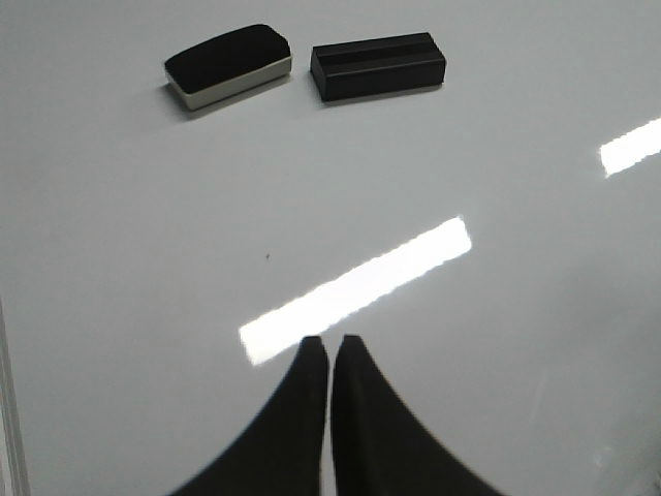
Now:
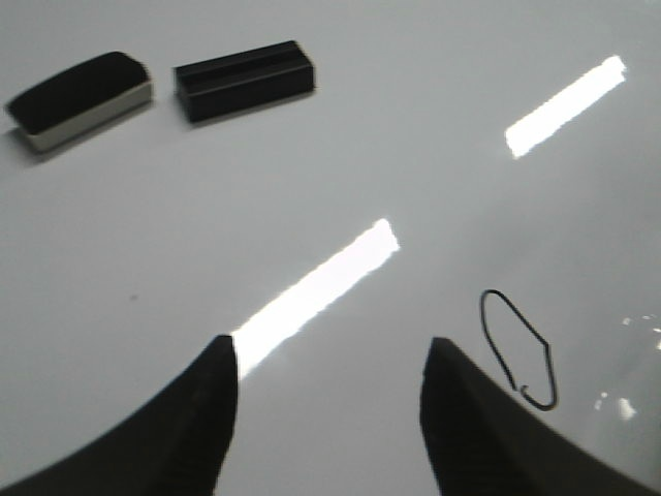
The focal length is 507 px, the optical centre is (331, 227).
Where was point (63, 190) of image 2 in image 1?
[206, 148]
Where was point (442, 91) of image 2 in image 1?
[569, 102]
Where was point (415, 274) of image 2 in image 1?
[521, 279]
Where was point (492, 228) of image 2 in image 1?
[604, 248]
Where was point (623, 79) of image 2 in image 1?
out of view
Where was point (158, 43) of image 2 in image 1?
[298, 20]
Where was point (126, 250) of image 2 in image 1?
[257, 211]
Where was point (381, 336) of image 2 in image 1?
[482, 331]
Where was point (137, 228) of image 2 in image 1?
[268, 193]
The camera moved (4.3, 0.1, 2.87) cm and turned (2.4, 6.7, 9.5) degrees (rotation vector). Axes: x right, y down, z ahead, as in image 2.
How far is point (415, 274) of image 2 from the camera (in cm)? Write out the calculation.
Same point in image 1: (521, 279)
Lens distortion: small
Without the rotation = (521, 279) rotated by (-2.4, -6.7, -9.5) degrees = (464, 272)
Shift in x = 464 - 415 = 49 px
Pixels from centre = 464 - 331 = 133 px
Depth = (focal length * move right - pixels from centre * move ahead) / shift = (507 * 4.3 - 133 * 2.87) / 49 = (2180.1 - 381.71) / 49 = 1798.39 / 49 = 36.7 cm
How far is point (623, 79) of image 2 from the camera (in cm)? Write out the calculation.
Same point in image 1: out of view, so can't triangulate
Depth by eye: about 52.4 cm
